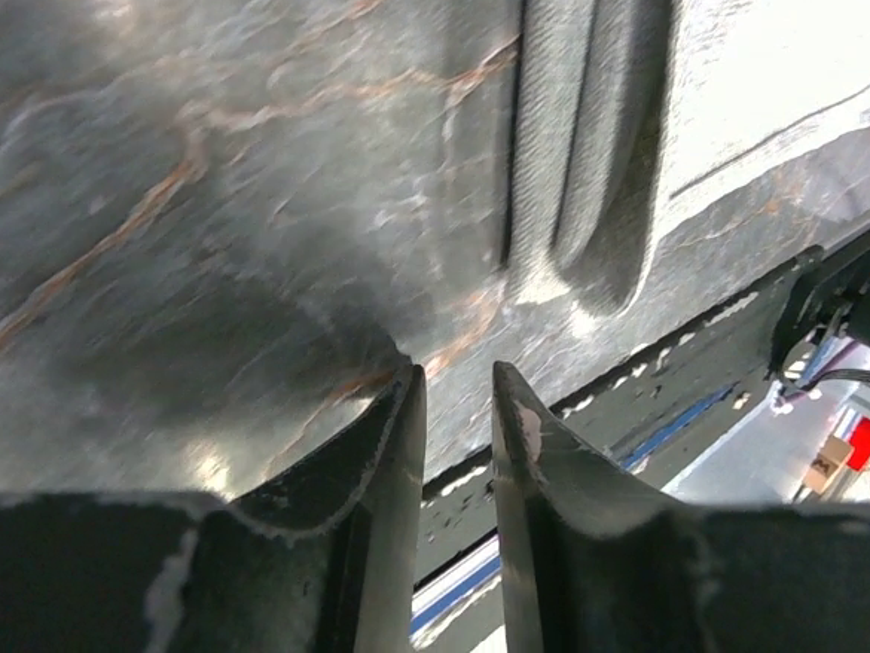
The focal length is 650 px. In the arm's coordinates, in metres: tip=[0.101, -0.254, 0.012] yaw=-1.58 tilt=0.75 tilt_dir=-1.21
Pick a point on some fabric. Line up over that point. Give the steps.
Fabric: pixel (722, 51)
Where the gripper would land: (433, 362)
Offset right in the picture ≈ 0.097 m
Offset up in the picture ≈ 0.055 m
Picture right, in the arm's axes = (cos(yaw), sin(yaw)) = (cos(-1.58), sin(-1.58)) = (-0.009, -1.000)
Picture up, in the arm's axes = (-sin(yaw), cos(yaw)) = (1.000, -0.009)
Move = offset right * picture right + offset up * picture up = 0.097 * (-0.009, -1.000) + 0.055 * (1.000, -0.009) = (0.054, -0.097) m
Target = tip + move = (0.101, -0.254) + (0.054, -0.097) = (0.155, -0.351) m
Length of the move = sqrt(0.054^2 + (-0.097)^2) = 0.111 m
Lined up to begin with (within 0.02 m)? 0.111 >= 0.02, so no
